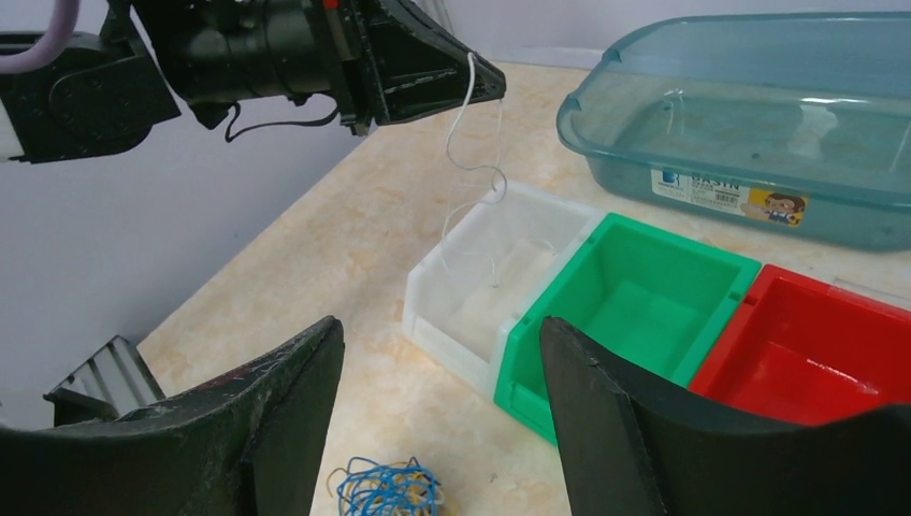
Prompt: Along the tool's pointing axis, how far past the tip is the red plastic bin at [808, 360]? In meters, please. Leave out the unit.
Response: 0.081

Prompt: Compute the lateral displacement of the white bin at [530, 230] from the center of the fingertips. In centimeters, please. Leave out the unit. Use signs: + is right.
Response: +8.2

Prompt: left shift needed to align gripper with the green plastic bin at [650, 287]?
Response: no

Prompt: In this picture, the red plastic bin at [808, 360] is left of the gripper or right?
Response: right

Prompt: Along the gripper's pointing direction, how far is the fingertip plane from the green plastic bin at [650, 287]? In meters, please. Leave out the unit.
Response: 0.168

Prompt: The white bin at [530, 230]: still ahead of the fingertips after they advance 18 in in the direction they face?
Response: no

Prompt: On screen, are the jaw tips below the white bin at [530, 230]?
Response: yes

